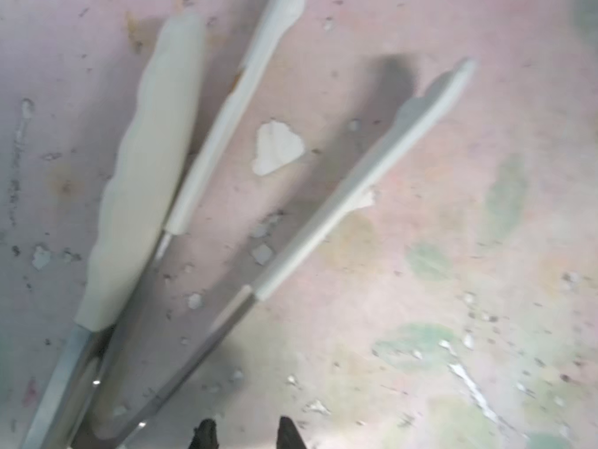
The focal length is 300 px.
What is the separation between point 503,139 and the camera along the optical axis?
5.46 inches

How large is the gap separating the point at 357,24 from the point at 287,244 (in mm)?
81

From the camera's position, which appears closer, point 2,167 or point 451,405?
point 2,167

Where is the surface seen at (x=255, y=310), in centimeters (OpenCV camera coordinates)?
(-1.7, 3.1, 10.9)

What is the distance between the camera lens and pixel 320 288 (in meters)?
0.117

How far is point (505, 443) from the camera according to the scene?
13.8cm

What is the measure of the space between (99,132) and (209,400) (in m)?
0.100

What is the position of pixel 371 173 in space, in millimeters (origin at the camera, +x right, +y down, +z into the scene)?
(26, -17, 123)

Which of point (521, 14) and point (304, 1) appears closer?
point (304, 1)

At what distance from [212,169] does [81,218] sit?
0.161ft

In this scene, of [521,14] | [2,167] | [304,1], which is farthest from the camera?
[521,14]

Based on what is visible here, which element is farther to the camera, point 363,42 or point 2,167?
point 363,42

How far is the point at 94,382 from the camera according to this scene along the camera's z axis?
0.298ft

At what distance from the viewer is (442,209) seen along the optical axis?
0.131m

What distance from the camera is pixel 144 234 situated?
82 mm

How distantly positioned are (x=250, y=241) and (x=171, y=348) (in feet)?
0.155

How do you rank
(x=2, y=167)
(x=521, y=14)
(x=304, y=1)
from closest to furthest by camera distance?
(x=2, y=167), (x=304, y=1), (x=521, y=14)

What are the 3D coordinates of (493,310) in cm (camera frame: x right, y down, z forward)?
(7.8, 3.4, 13.7)

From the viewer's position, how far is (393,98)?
0.126m

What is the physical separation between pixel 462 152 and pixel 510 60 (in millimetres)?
38

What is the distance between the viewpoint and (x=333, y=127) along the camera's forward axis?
119 millimetres

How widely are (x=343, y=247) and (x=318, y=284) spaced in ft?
0.055

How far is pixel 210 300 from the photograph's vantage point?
4.13 inches
